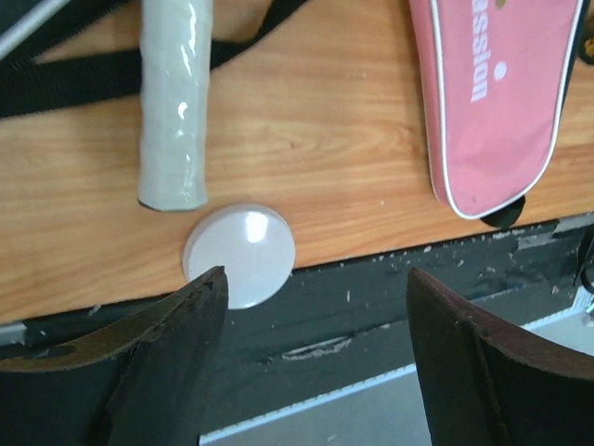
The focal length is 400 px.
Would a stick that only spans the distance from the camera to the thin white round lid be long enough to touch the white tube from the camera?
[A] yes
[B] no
A
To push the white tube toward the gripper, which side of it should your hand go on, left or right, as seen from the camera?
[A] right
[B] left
B
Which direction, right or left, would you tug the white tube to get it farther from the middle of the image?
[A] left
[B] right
A
